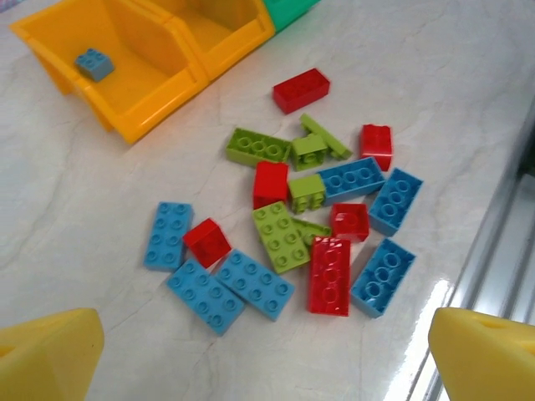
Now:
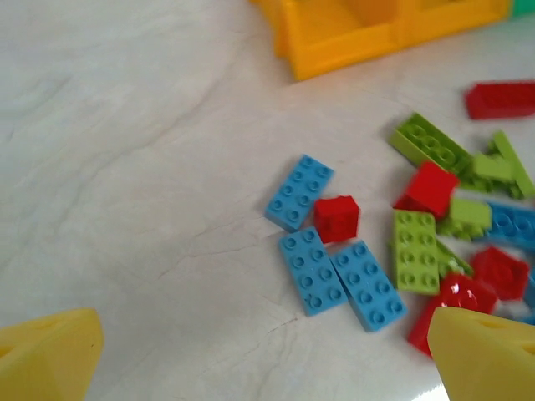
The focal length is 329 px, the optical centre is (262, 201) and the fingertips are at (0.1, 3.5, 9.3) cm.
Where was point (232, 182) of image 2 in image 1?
[108, 255]
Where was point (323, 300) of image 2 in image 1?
[222, 315]
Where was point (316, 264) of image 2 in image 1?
[205, 288]
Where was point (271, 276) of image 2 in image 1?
[175, 318]
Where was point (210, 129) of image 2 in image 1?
[70, 219]
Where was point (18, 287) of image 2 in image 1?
out of view
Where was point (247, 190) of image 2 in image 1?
[124, 255]
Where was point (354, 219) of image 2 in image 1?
[220, 235]
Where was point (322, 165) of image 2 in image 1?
[177, 204]
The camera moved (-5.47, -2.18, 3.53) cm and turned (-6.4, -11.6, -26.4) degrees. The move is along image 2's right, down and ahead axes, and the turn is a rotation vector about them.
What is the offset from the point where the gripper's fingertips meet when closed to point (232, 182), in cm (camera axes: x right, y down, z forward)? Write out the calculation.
Match in image 1: (108, 255)
Lens distortion: small
With the camera's turn undone = (108, 255) rotated by (6.4, 11.6, 26.4) degrees = (182, 162)
Disparity in x = 182 - 232 = -50 px
Pixels from centre = 182 - 262 = -80 px
Depth = (focal length × move right - pixels from centre × move ahead) / disparity = (329 × (-5.47) - (-80) × 3.53) / (-50) = (-1799.63 - (-282.4)) / (-50) = -1517.23 / (-50) = 30.3 cm
Right of the camera = (x - centre x) × depth / focal length = (232 - 262) × 30.3 / 329 = -2.8 cm
Down from the camera = (y - centre y) × depth / focal length = (182 - 201) × 30.3 / 329 = -1.7 cm
From the fingertips = (right, down, depth) - fingertips = (-2.8, -1.7, 30.3) - (0.1, 3.5, 9.3) = (-2.9, -5.2, 21.0) cm
Would the fingertips close on that exact spot? no
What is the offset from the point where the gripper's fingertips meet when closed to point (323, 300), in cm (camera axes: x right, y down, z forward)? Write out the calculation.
Match in image 1: (222, 315)
Lens distortion: small
With the camera's turn undone = (222, 315) rotated by (6.4, 11.6, 26.4) degrees = (251, 261)
Disparity in x = 251 - 323 = -72 px
Pixels from centre = 251 - 262 = -11 px
Depth = (focal length × move right - pixels from centre × move ahead) / disparity = (329 × (-5.47) - (-11) × 3.53) / (-72) = (-1799.63 - (-38.83)) / (-72) = -1760.8 / (-72) = 24.5 cm
Right of the camera = (x - centre x) × depth / focal length = (323 - 262) × 24.5 / 329 = 4.5 cm
Down from the camera = (y - centre y) × depth / focal length = (300 - 201) × 24.5 / 329 = 7.4 cm
From the fingertips = (right, down, depth) - fingertips = (4.5, 7.4, 24.5) - (0.1, 3.5, 9.3) = (4.4, 3.9, 15.2) cm
Would the fingertips close on that exact spot? no
